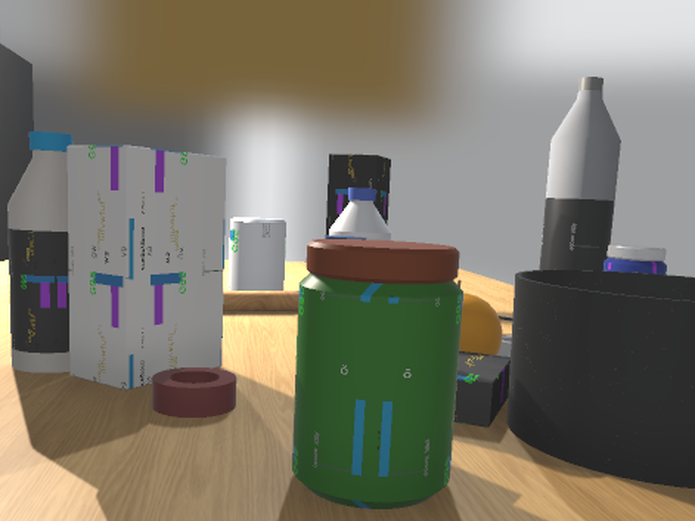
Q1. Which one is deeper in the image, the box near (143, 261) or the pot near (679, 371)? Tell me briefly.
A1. The box is more distant.

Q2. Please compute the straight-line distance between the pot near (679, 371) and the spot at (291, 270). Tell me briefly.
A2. Straight line: 1.063m.

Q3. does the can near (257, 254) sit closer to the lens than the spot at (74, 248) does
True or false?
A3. False.

